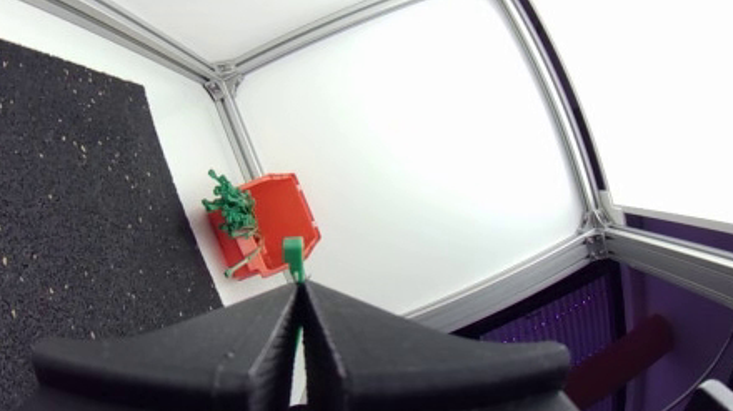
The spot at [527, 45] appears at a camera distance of 81.7 centimetres.
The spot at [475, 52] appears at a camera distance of 83.8 centimetres.
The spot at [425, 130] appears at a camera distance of 85.7 centimetres.
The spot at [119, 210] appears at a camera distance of 33.1 centimetres.
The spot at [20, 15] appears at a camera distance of 23.3 centimetres.
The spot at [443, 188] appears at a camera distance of 86.9 centimetres.
